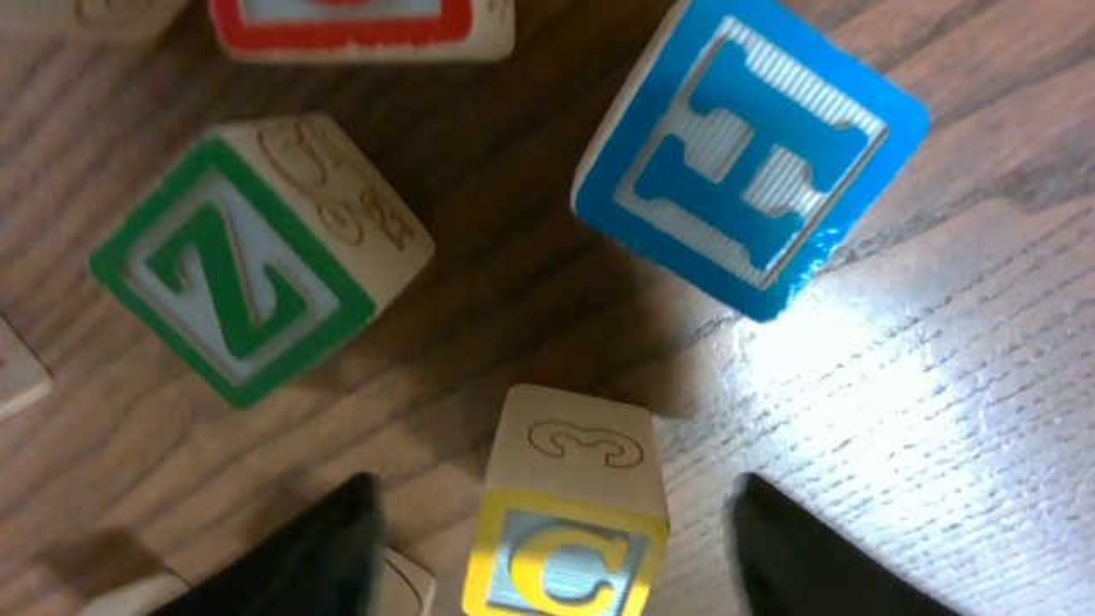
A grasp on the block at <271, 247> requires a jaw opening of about 0.041 m.
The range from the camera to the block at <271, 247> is 0.071 m.
